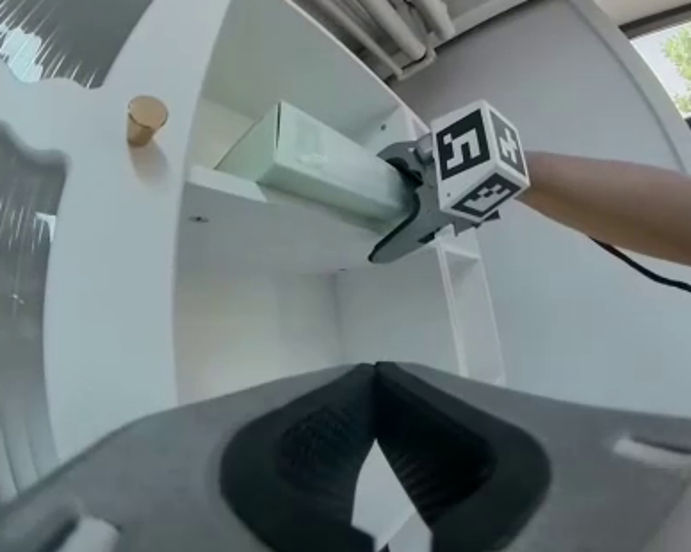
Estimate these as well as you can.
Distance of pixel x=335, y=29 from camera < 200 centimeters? Yes.
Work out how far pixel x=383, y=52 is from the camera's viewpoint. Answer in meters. 0.879 meters.
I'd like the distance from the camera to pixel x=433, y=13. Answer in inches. 26.5 inches.
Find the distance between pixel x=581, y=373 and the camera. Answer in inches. 27.4 inches.
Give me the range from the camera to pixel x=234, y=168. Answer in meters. 0.215 meters.
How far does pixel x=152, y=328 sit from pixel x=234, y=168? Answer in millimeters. 157 millimeters.
